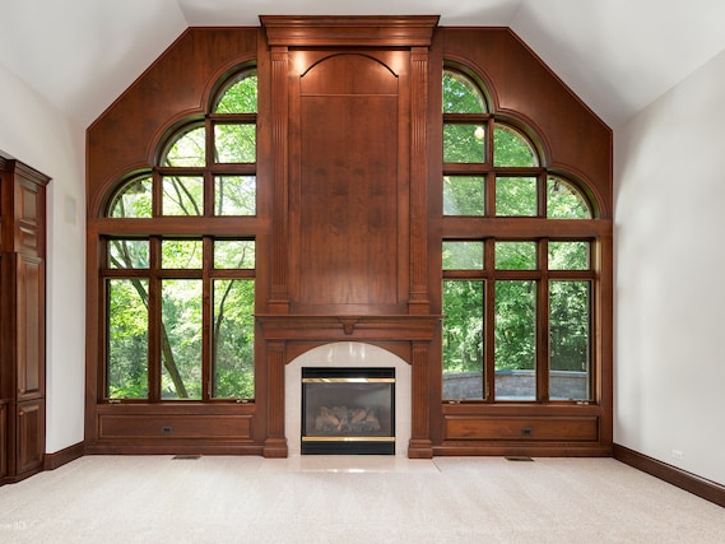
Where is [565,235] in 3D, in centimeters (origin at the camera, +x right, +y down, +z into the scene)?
(218, -40, 672)

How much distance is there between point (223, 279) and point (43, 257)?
5.80 ft

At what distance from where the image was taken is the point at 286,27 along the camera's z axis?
6541 mm

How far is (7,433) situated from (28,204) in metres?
2.03

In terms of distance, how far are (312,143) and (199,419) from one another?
3167 millimetres

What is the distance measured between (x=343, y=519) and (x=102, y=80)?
4811 millimetres

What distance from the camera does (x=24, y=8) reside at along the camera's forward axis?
191 inches

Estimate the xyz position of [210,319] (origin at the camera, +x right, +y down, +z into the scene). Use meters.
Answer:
(-1.64, 0.51, 6.65)

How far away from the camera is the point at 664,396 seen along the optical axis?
5.66 metres

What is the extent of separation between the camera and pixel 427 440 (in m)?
6.38

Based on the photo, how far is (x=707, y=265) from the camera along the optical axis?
512 centimetres

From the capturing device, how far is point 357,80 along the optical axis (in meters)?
6.65

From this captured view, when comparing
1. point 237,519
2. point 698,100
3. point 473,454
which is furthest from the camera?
point 473,454

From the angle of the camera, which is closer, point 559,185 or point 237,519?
point 237,519

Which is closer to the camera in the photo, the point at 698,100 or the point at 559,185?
the point at 698,100

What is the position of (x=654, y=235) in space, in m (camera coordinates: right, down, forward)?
(2.76, -0.35, 5.93)

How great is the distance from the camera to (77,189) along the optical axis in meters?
6.38

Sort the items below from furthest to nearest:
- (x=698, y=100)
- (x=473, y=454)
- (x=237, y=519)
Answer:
1. (x=473, y=454)
2. (x=698, y=100)
3. (x=237, y=519)

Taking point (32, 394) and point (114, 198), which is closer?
point (32, 394)

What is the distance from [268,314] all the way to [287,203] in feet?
3.87

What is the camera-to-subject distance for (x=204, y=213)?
6.65 metres

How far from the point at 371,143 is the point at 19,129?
131 inches

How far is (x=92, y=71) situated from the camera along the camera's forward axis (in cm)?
598
